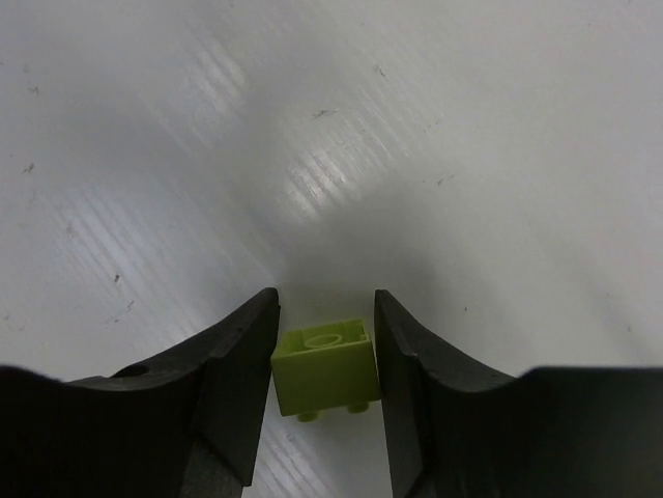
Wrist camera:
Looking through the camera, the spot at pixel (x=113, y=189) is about 14.8 centimeters away.
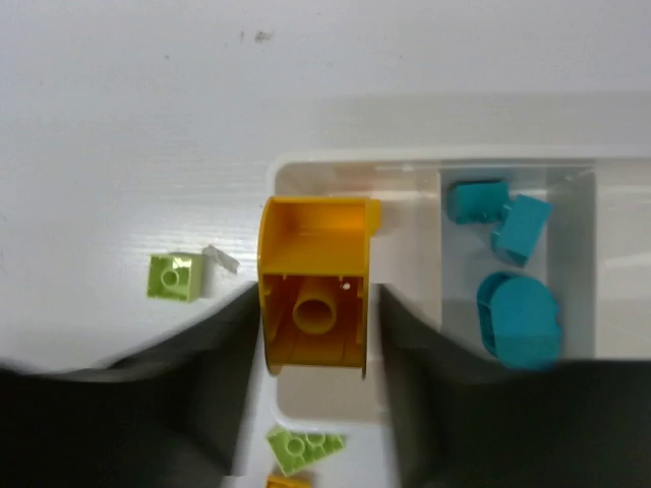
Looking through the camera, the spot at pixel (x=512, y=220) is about 22.5 centimeters away.
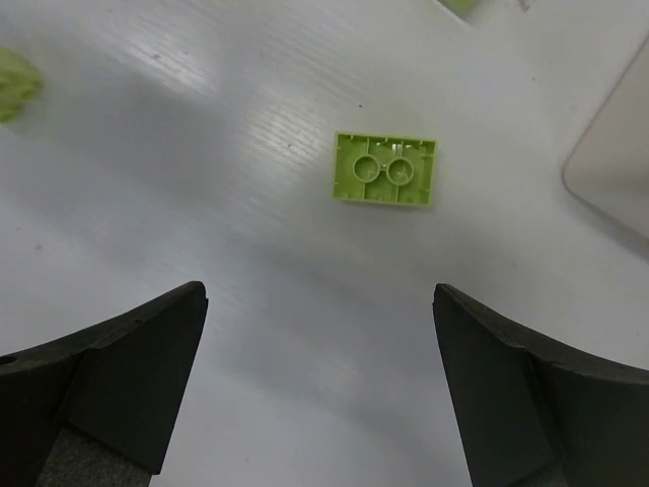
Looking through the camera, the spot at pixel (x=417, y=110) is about 19.9 centimeters away.
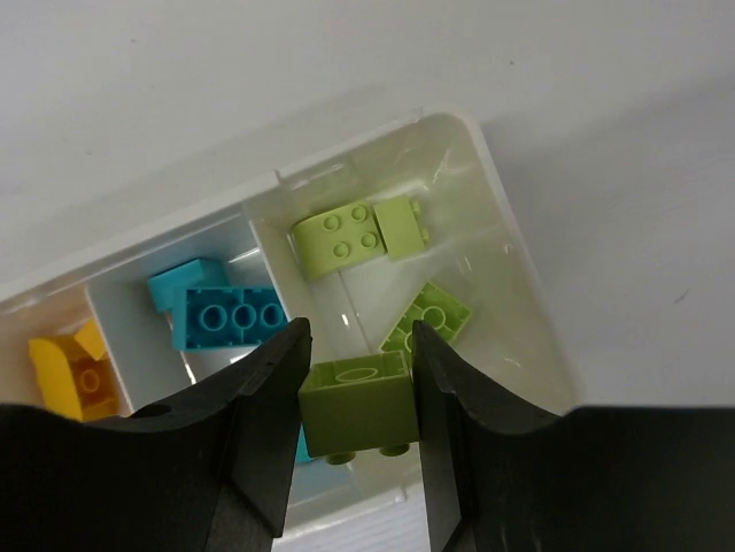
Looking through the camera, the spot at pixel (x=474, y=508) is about 6.4 centimeters away.
